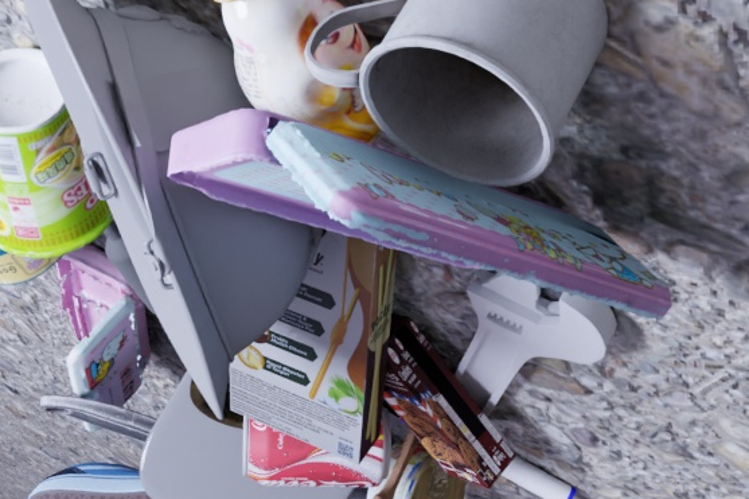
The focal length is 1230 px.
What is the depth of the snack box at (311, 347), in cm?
78.7
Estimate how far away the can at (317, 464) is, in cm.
90.3
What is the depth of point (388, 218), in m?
0.54
